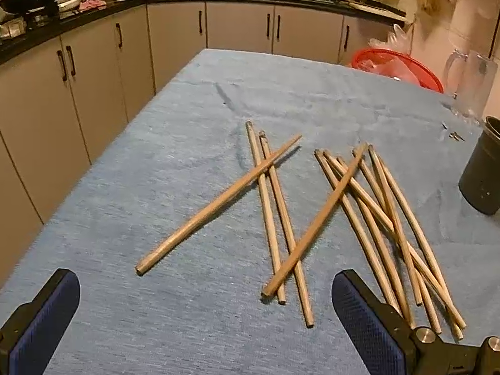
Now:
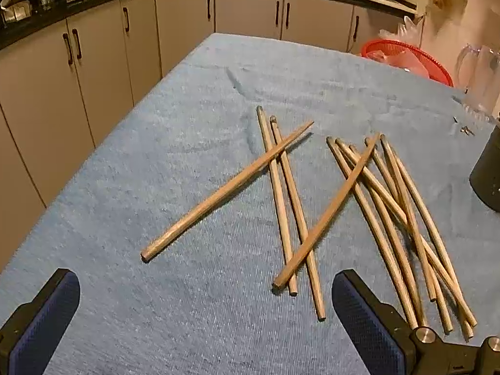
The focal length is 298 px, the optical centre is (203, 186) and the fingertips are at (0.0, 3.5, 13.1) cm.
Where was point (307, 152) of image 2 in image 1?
[295, 165]
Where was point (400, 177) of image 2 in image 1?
[388, 186]
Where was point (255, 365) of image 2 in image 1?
[246, 370]
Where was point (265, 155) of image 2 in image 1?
[254, 170]
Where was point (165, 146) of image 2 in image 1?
[157, 163]
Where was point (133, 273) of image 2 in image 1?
[127, 285]
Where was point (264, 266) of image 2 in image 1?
[253, 277]
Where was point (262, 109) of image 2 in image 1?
[251, 125]
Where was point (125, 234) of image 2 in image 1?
[120, 249]
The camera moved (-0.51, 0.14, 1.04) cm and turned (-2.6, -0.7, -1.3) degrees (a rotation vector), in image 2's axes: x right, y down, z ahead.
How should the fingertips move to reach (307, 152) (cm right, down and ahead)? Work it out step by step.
In image 1: (295, 165)
Lens distortion: small
Corrected for the turn = (295, 165) rotated by (2.6, 0.7, 1.3) degrees = (300, 153)
Parallax in x = 300 − 307 = -7 px, too small to triangulate
Depth by eye ≈ 29.8 cm
Right of the camera ≈ 10.9 cm
Down from the camera ≈ -3.5 cm
Offset = (right, down, depth) − fingertips = (10.9, -3.5, 29.8) − (0.0, 3.5, 13.1) = (10.9, -7.0, 16.7) cm
Between the fingers? no
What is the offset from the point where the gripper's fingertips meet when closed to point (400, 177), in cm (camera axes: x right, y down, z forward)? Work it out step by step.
In image 1: (388, 186)
Lens distortion: too large to triangulate
Depth by eye ≈ 25.2 cm
Right of the camera ≈ 19.9 cm
Down from the camera ≈ -0.9 cm
Offset = (right, down, depth) − fingertips = (19.9, -0.9, 25.2) − (0.0, 3.5, 13.1) = (19.9, -4.4, 12.1) cm
Between the fingers? no
